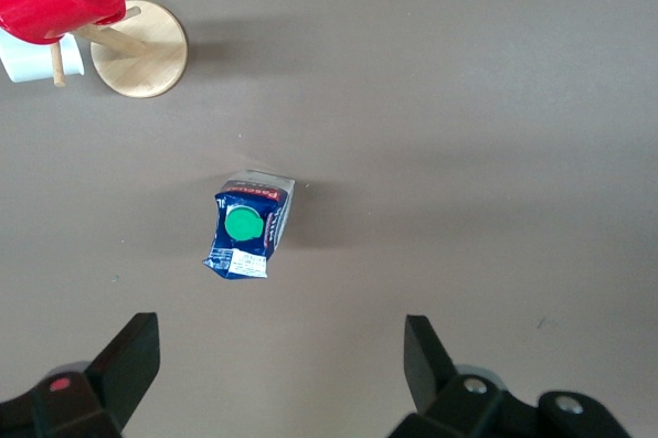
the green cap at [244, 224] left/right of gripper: left
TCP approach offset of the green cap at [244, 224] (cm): 24
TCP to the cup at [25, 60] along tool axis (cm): 25
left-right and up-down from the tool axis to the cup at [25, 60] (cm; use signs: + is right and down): [-26, -15]
